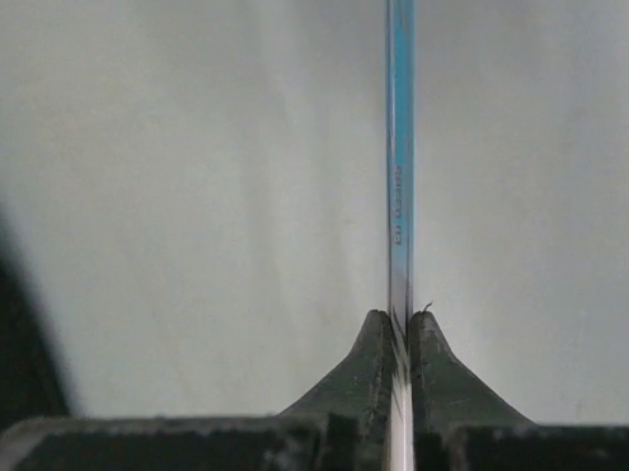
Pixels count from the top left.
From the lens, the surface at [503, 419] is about 2.9 inches away.
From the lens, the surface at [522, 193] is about 7.4 inches away.
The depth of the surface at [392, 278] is 8.1 inches.
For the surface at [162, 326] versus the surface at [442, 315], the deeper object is the surface at [162, 326].
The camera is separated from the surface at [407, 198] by 7.8 inches.
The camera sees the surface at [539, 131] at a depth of 7.2 inches.
